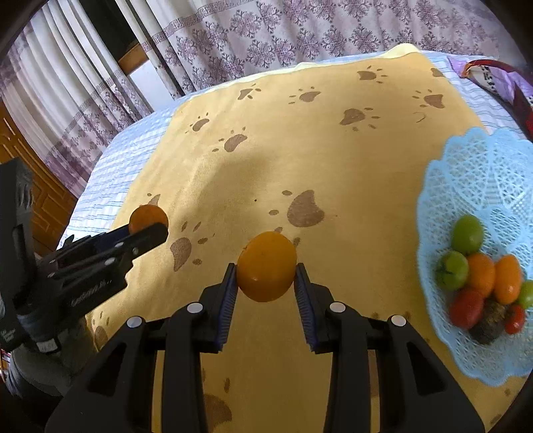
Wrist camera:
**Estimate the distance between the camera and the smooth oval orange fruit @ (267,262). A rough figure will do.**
11 cm.

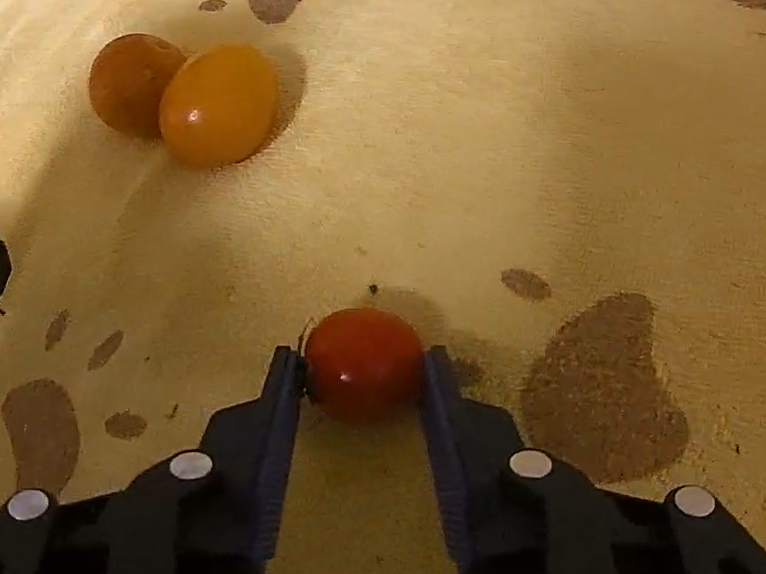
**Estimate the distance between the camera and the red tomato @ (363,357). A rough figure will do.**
11 cm.

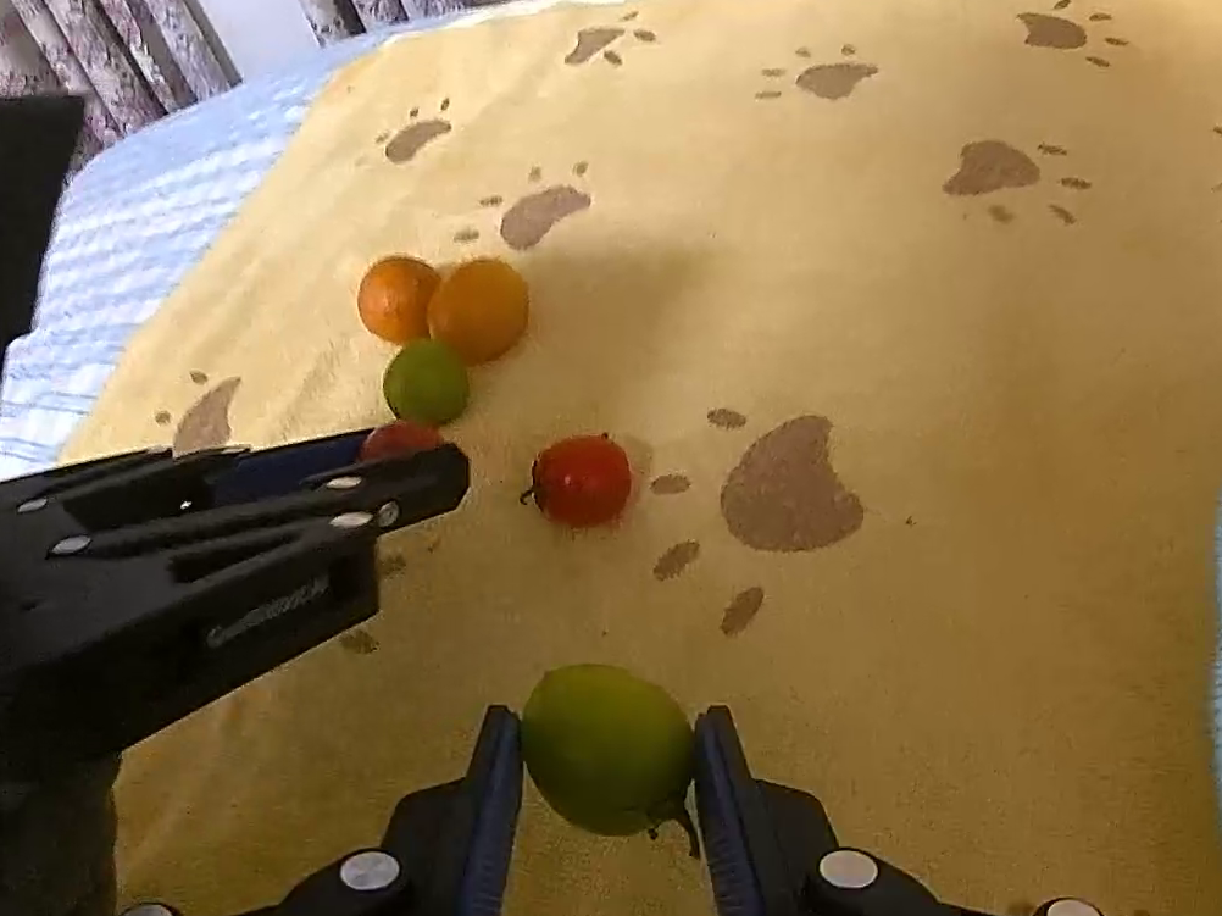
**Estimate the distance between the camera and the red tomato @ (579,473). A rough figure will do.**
20 cm.

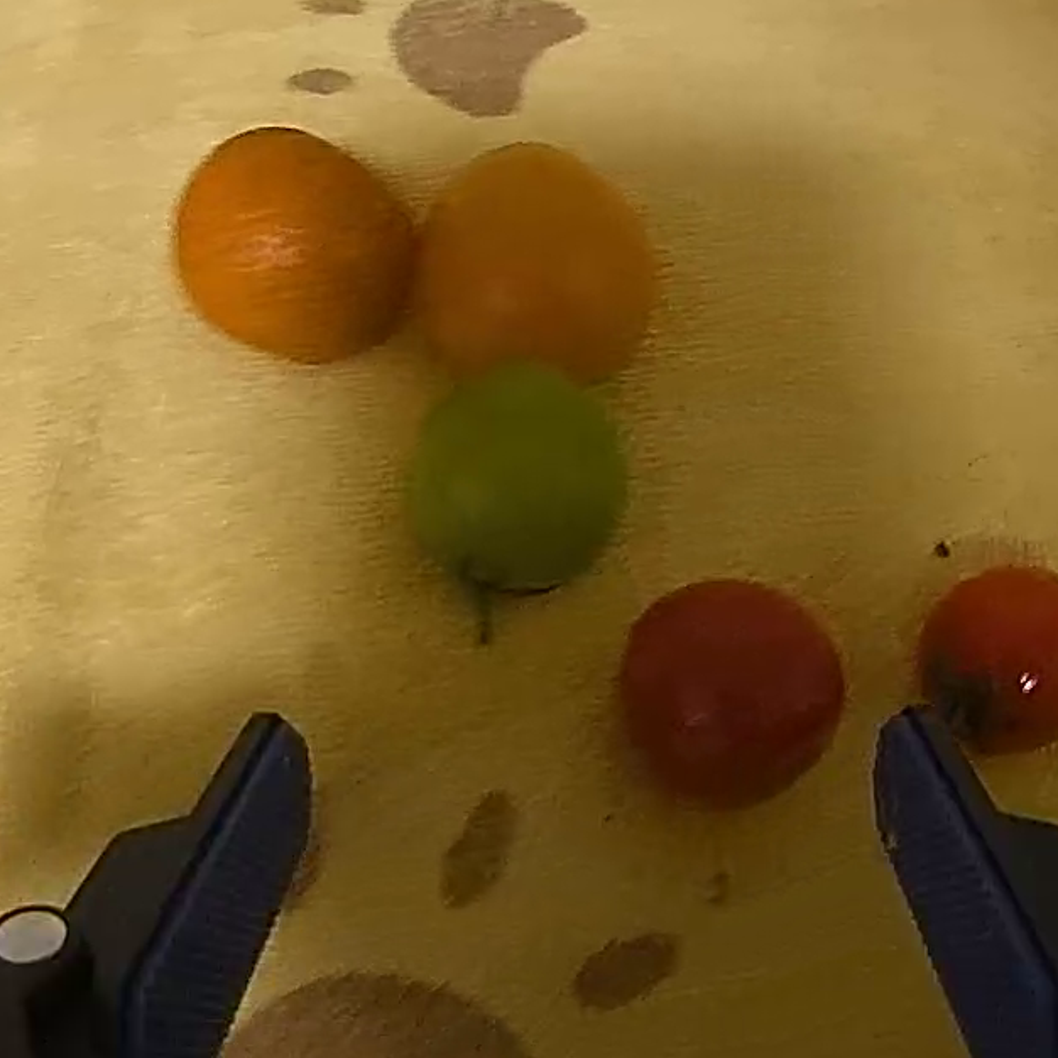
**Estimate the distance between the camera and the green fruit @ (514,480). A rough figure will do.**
13 cm.

